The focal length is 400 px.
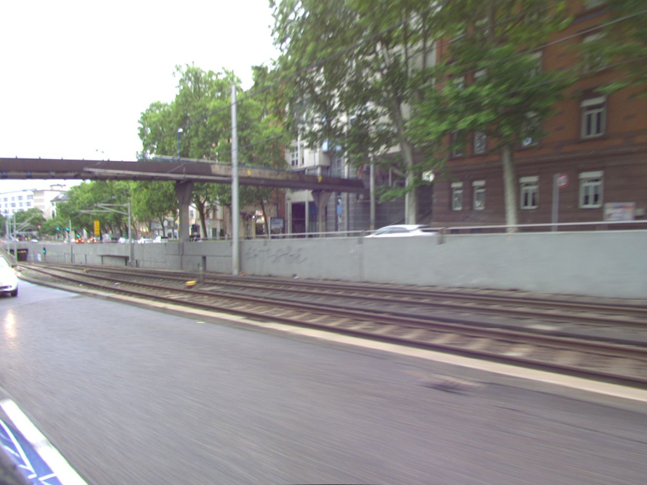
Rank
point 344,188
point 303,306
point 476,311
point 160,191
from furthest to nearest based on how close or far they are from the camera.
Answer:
point 160,191 > point 344,188 > point 303,306 > point 476,311

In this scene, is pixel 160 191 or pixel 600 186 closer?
pixel 600 186

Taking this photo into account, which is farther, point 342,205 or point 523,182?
point 342,205

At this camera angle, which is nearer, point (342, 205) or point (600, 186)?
point (600, 186)

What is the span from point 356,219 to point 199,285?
2357cm

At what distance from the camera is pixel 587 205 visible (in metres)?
22.2

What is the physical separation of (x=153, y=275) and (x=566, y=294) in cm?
2408

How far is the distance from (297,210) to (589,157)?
35.9 m

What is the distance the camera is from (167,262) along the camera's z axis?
3001 centimetres

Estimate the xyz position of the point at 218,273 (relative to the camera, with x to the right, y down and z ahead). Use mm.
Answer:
(-6159, 1788, 24022)

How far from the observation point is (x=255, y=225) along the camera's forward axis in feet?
181

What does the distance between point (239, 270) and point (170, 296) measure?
658 centimetres

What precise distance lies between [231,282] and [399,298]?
31.5 feet

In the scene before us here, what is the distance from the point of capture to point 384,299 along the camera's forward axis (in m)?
12.0

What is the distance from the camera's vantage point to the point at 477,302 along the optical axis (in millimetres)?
10316

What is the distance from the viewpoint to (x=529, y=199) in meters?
24.7

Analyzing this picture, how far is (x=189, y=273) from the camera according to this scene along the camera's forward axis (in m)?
26.5

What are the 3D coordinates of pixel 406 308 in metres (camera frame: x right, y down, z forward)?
(2.05, 1.58, 9.92)

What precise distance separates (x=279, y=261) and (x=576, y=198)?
17.0m

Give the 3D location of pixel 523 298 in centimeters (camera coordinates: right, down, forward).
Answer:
(516, 142, 1027)

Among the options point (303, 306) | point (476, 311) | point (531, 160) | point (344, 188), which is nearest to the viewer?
point (476, 311)

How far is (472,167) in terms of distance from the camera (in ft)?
90.4

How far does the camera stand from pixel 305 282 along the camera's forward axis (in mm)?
16634
